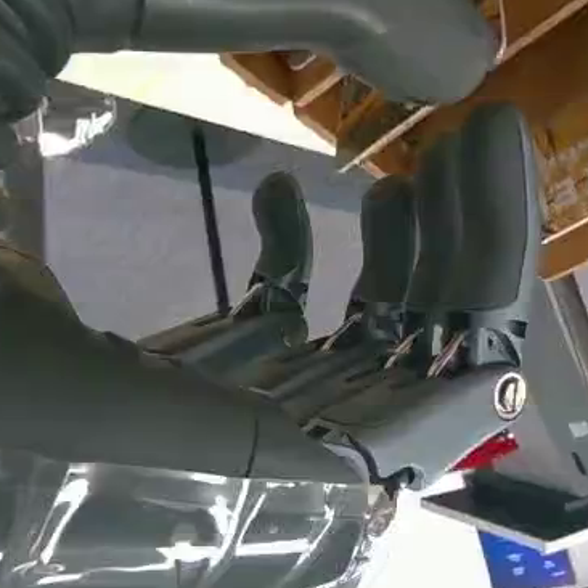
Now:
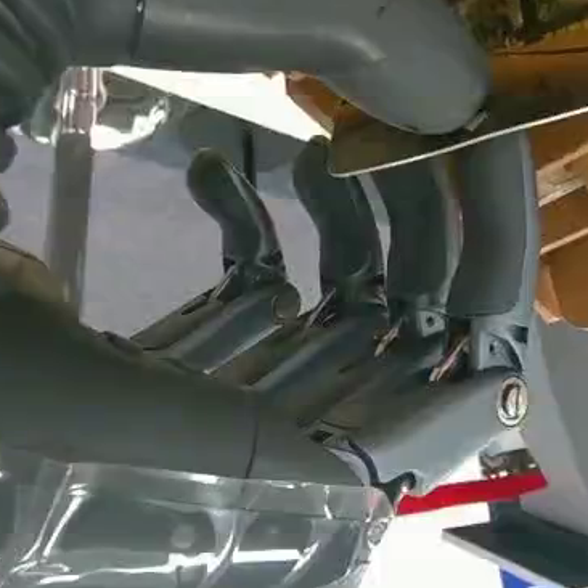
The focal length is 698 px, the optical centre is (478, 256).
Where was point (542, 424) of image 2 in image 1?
hidden
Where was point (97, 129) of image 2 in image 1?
[44, 135]
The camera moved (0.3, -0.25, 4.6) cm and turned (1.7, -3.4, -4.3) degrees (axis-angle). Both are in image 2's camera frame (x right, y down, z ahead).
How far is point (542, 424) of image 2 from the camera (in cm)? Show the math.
Match in image 1: hidden, so can't triangulate
Depth ≈ 124.9 cm
